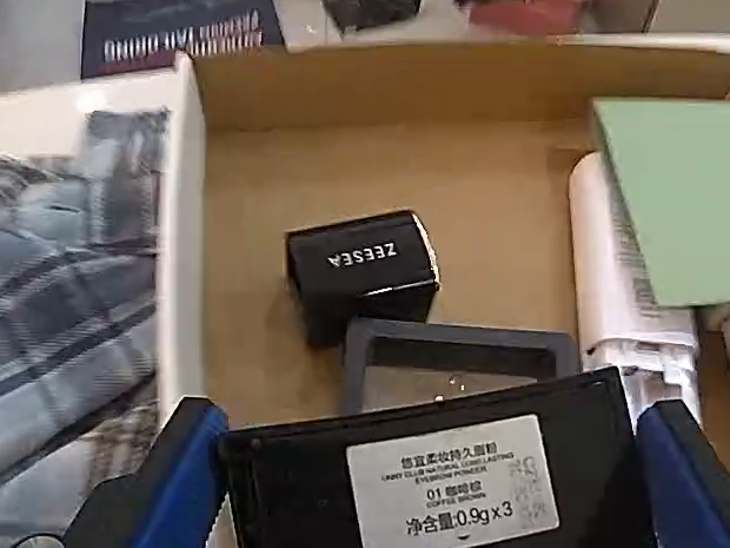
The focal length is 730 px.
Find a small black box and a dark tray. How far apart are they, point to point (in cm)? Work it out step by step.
Small black box: pixel (359, 264), depth ≈ 20.9 cm
Dark tray: pixel (452, 354), depth ≈ 21.2 cm
Offset across the image ≈ 3.8 cm
Depth offset = 21.2 - 20.9 = 0.3 cm
Distance = √(offset across the image² + depth offset²) = √(3.8² + 0.3²) = 3.8 cm
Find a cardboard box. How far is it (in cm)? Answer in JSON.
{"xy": [181, 249], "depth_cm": 20.1}
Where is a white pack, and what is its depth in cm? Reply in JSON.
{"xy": [628, 274], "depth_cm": 23.4}
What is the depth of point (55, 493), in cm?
18.0
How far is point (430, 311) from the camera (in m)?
0.222
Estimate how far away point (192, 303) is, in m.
0.204
